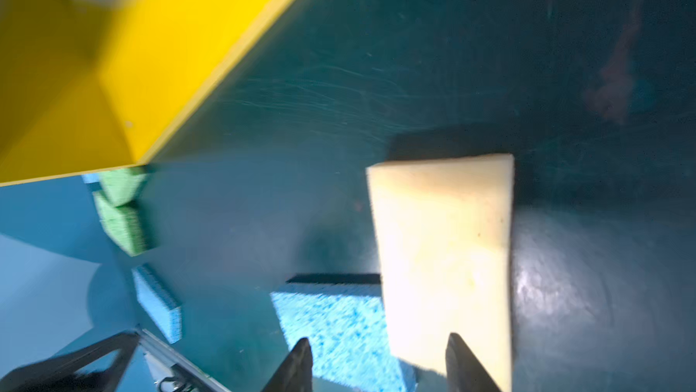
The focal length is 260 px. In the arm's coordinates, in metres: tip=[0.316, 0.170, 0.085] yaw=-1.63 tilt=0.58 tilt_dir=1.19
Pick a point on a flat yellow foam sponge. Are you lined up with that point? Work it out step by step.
Flat yellow foam sponge: pixel (442, 249)
Where the gripper would land: (423, 277)
Offset right in the picture ≈ 0.009 m
Offset up in the picture ≈ 0.018 m
Picture right, in the arm's axes = (cos(yaw), sin(yaw)) = (cos(-1.63), sin(-1.63)) = (-0.059, -0.998)
Picture up, in the arm's axes = (-sin(yaw), cos(yaw)) = (0.998, -0.059)
Move = offset right * picture right + offset up * picture up = 0.009 * (-0.059, -0.998) + 0.018 * (0.998, -0.059) = (0.017, -0.010) m
Target = tip + move = (0.316, 0.170) + (0.017, -0.010) = (0.333, 0.160) m
Distance to move = sqrt(0.017^2 + (-0.010)^2) = 0.01972 m
Lined up (within 0.02 m)? 0.01972 < 0.02, so yes
